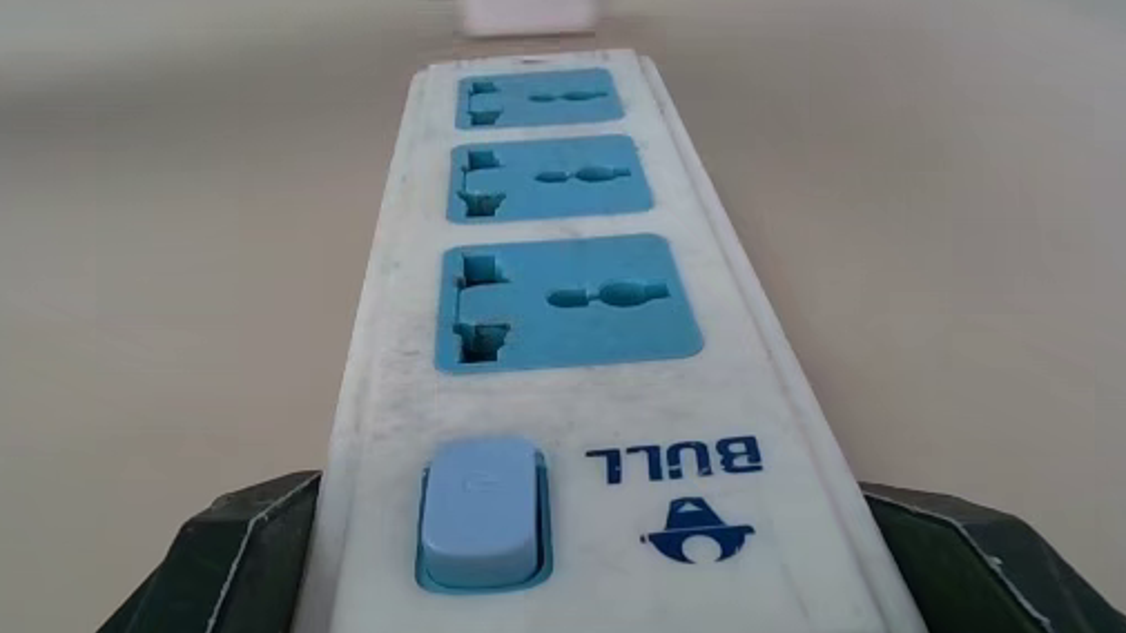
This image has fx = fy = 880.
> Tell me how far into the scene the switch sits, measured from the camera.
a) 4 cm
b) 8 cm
b)
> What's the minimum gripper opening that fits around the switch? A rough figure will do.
1 cm.
